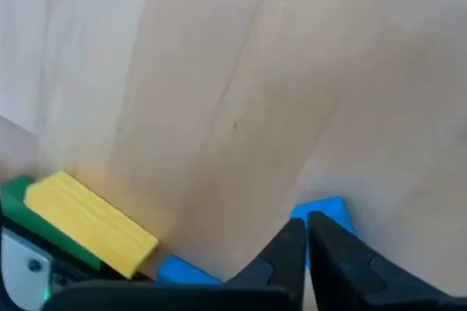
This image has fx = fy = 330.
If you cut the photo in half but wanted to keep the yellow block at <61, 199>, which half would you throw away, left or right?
right
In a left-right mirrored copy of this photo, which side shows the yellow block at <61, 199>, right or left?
right
